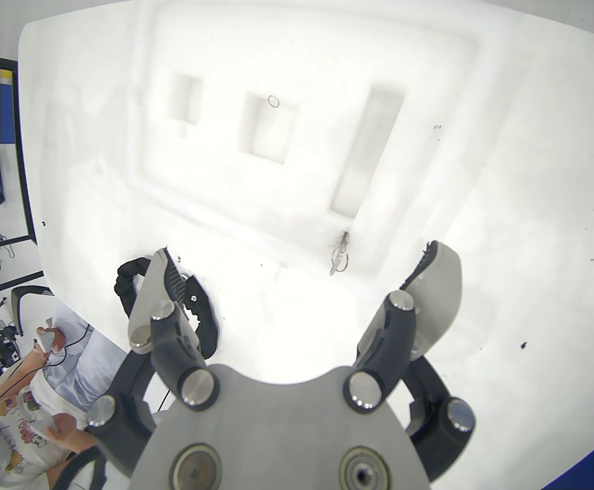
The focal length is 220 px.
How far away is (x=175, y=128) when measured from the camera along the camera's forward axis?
0.218m

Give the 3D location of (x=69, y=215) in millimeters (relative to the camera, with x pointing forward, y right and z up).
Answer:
(410, -415, 46)

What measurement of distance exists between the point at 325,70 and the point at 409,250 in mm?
147

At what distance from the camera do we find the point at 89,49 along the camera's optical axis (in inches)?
11.08

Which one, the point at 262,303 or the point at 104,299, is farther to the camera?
the point at 104,299

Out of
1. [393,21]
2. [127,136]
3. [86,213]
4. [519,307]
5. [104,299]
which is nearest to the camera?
[393,21]

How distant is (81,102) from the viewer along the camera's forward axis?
1.034ft

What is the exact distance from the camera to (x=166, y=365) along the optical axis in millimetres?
64

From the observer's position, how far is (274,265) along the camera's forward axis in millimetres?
260

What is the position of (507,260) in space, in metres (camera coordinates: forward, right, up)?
(0.170, 0.183, -0.018)

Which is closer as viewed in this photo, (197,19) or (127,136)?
(197,19)

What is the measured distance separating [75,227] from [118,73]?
0.994 feet

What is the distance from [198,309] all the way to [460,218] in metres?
0.317

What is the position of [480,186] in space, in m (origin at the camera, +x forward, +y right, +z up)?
(0.165, 0.154, 0.041)

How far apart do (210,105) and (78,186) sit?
0.342 m

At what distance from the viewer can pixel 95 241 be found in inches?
15.62

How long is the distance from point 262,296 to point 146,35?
0.980ft

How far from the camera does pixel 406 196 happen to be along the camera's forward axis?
0.155 metres

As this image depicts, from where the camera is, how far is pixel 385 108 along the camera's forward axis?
150 millimetres

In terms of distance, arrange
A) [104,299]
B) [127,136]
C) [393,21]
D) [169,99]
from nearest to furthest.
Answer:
[393,21]
[169,99]
[127,136]
[104,299]

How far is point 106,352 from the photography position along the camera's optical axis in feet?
2.085

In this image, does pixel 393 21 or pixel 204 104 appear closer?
pixel 393 21

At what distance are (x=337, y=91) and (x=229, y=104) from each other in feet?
0.311
